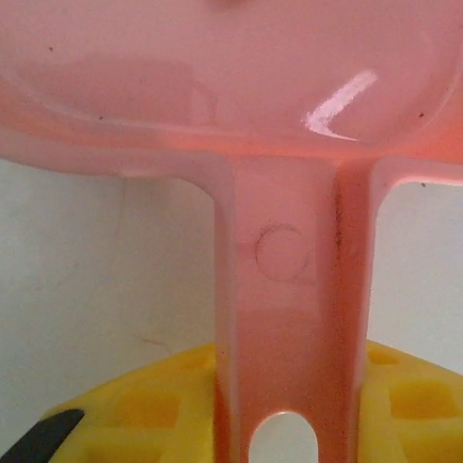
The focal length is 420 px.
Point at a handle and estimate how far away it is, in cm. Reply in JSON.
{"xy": [294, 230], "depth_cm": 7.1}
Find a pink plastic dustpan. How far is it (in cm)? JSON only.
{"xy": [372, 70], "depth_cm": 10.9}
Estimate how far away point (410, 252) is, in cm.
11.8
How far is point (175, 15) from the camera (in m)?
0.09
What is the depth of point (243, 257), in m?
0.07
